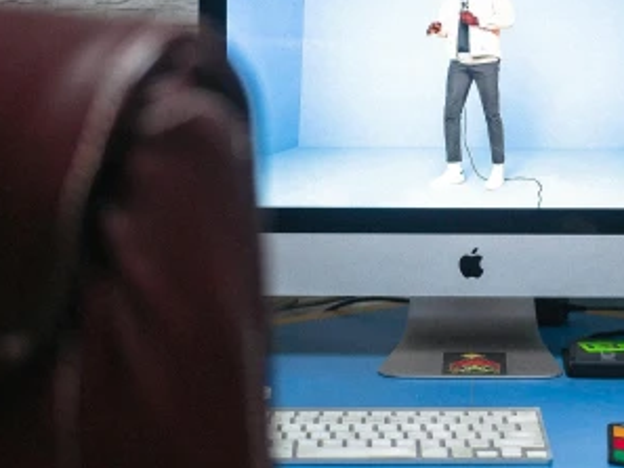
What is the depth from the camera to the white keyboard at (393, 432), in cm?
114.8
